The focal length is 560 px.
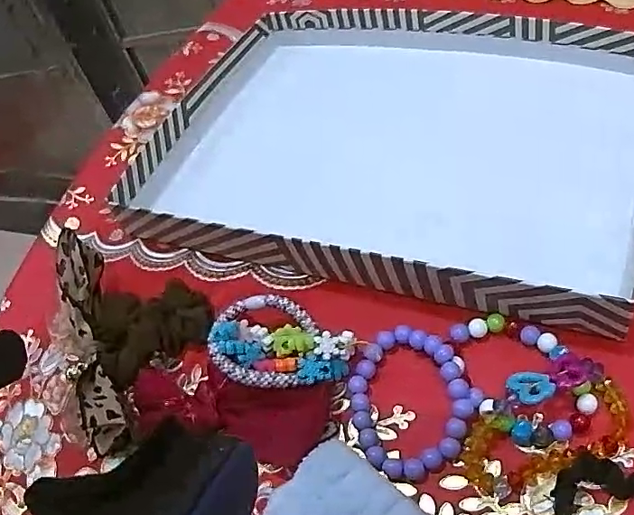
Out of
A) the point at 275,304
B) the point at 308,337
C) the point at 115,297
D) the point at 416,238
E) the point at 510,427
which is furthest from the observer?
the point at 115,297

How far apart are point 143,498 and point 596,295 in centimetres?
21.7

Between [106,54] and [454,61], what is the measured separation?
111.1 centimetres

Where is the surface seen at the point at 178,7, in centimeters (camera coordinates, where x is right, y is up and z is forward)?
(-31.5, 51.5, 106.7)

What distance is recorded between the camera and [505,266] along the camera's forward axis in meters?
0.27

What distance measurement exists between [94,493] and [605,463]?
0.23 metres

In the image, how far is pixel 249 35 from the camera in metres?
0.45

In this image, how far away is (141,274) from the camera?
35.8 cm

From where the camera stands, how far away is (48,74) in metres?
1.29

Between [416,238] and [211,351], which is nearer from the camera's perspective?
[211,351]

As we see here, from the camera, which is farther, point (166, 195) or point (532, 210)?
point (166, 195)

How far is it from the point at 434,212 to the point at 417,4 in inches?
10.50

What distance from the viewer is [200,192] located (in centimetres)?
38.5

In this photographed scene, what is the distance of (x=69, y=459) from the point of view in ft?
0.95

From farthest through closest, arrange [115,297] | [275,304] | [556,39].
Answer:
1. [556,39]
2. [115,297]
3. [275,304]

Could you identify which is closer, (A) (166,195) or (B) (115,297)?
(B) (115,297)

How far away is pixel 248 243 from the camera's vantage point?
0.31 meters

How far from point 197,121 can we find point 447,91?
19.0 centimetres

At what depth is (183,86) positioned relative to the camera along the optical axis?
0.49 metres

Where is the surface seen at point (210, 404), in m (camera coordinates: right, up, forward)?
(-0.053, -0.069, 0.259)

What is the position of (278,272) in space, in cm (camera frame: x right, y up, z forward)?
(-2.2, -0.8, 32.1)

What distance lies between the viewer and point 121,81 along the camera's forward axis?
1.30m

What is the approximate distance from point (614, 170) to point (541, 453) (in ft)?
0.58
